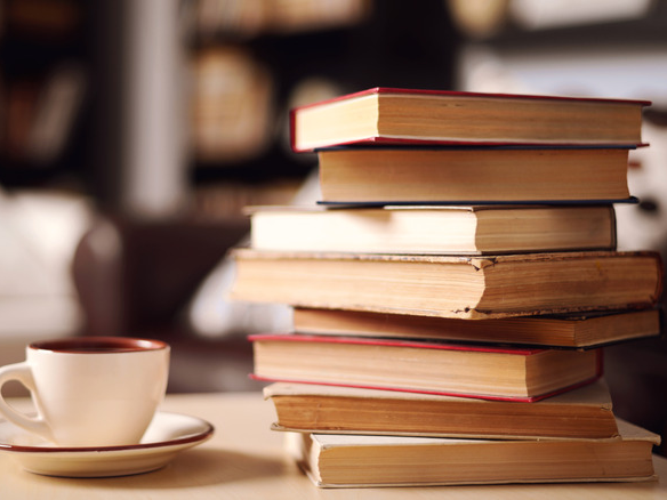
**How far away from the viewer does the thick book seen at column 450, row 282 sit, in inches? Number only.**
31.0

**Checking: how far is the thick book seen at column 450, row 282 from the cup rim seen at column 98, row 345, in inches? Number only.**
8.5

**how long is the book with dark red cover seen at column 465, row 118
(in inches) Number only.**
8.1

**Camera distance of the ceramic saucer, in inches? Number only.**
31.0

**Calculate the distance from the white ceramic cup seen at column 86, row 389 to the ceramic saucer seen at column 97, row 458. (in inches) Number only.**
1.6

